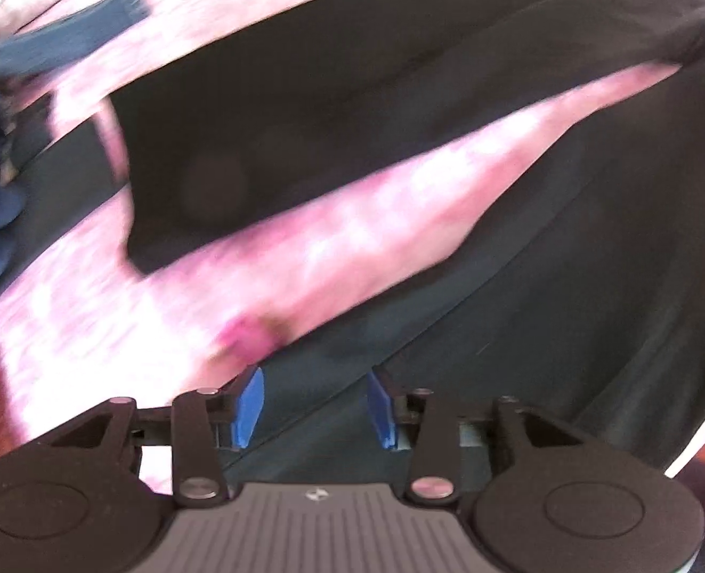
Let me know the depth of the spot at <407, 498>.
6.2 centimetres

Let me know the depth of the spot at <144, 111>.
24.9 centimetres

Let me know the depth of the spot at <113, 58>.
26.7 centimetres

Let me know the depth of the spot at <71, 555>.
3.6 centimetres

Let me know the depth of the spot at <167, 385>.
20.4 centimetres

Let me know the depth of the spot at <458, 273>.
20.6 centimetres

